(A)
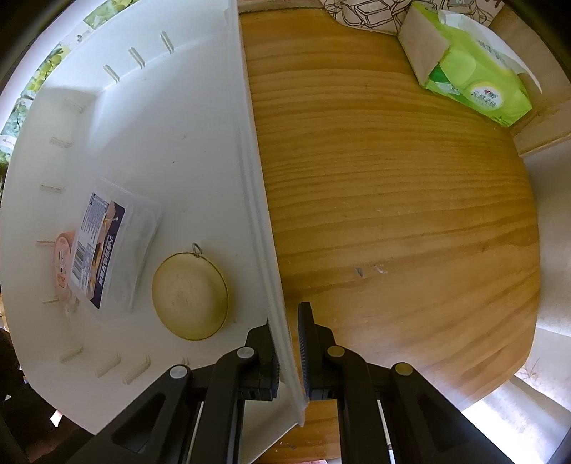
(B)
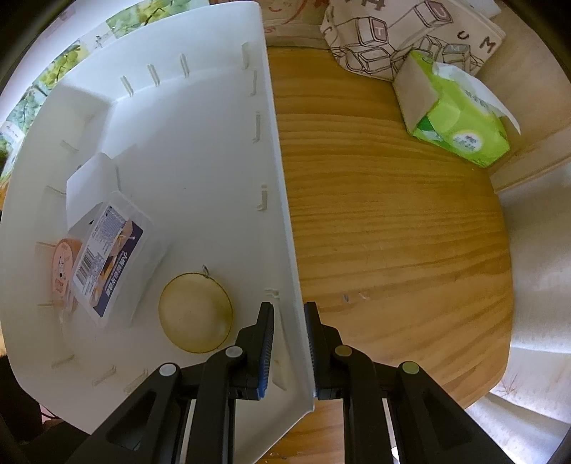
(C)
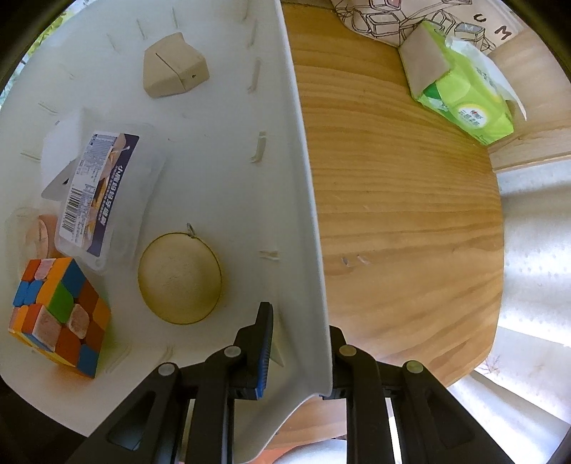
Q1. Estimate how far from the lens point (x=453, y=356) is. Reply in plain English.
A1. The depth of point (x=453, y=356) is 18.8 centimeters.

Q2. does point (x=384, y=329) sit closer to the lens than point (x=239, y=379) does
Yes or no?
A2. No.

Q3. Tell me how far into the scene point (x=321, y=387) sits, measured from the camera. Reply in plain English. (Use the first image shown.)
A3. Point (x=321, y=387) is at a depth of 6.6 centimeters.

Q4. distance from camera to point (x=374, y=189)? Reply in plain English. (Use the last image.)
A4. The camera sees point (x=374, y=189) at a depth of 16.4 centimeters.

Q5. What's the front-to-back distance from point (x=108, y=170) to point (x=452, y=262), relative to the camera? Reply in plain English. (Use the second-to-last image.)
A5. The additional distance from the camera to point (x=452, y=262), beyond point (x=108, y=170), is 7.3 centimeters.

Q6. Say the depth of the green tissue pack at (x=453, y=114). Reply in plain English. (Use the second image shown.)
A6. The z-distance from the camera to the green tissue pack at (x=453, y=114) is 26.0 centimeters.

